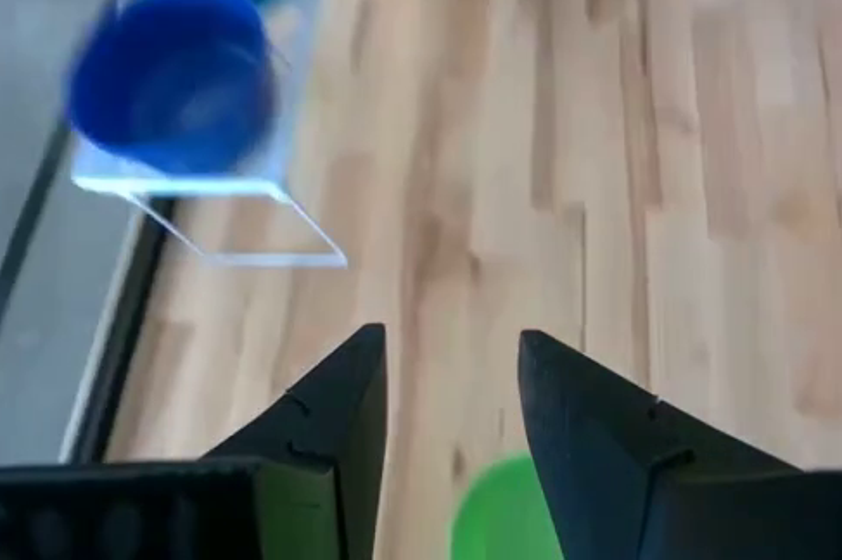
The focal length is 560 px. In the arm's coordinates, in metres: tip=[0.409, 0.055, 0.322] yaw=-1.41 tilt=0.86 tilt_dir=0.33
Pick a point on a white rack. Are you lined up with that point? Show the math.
White rack: pixel (109, 173)
Spot straight below the gripper: (511, 490)
Error right in the picture: about -0.219 m
Error up in the picture: about 0.168 m
Picture right, in the arm's axes = (cos(yaw), sin(yaw)) = (cos(-1.41), sin(-1.41)) = (0.160, -0.987)
Picture up, in the arm's axes = (-sin(yaw), cos(yaw)) = (0.987, 0.160)
Move = error right * picture right + error up * picture up = -0.219 * (0.160, -0.987) + 0.168 * (0.987, 0.160) = (0.131, 0.243) m
Goal = tip + move = (0.409, 0.055) + (0.131, 0.243) = (0.540, 0.298) m
Distance to move = sqrt(0.131^2 + 0.243^2) = 0.276 m
Lined up (within 0.02 m)? 0.276 >= 0.02, so no
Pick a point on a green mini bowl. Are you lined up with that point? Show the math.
Green mini bowl: pixel (503, 522)
Spot straight below the gripper: (511, 490)
Error right in the picture: about -0.007 m
Error up in the picture: about -0.018 m
Picture right, in the arm's axes = (cos(yaw), sin(yaw)) = (cos(-1.41), sin(-1.41)) = (0.160, -0.987)
Picture up, in the arm's axes = (-sin(yaw), cos(yaw)) = (0.987, 0.160)
Move = error right * picture right + error up * picture up = -0.007 * (0.160, -0.987) + (-0.018) * (0.987, 0.160) = (-0.019, 0.004) m
Goal = tip + move = (0.409, 0.055) + (-0.019, 0.004) = (0.390, 0.059) m
Distance to move = sqrt((-0.019)^2 + 0.004^2) = 0.019 m
Lined up (within 0.02 m)? 0.019 < 0.02, so yes
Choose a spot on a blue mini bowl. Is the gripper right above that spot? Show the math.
Blue mini bowl: pixel (170, 87)
Spot straight below the gripper: (511, 490)
Error right in the picture: about -0.185 m
Error up in the picture: about 0.225 m
Picture right, in the arm's axes = (cos(yaw), sin(yaw)) = (cos(-1.41), sin(-1.41)) = (0.160, -0.987)
Picture up, in the arm's axes = (-sin(yaw), cos(yaw)) = (0.987, 0.160)
Move = error right * picture right + error up * picture up = -0.185 * (0.160, -0.987) + 0.225 * (0.987, 0.160) = (0.192, 0.219) m
Goal = tip + move = (0.409, 0.055) + (0.192, 0.219) = (0.601, 0.274) m
Distance to move = sqrt(0.192^2 + 0.219^2) = 0.291 m
Lined up (within 0.02 m)? 0.291 >= 0.02, so no
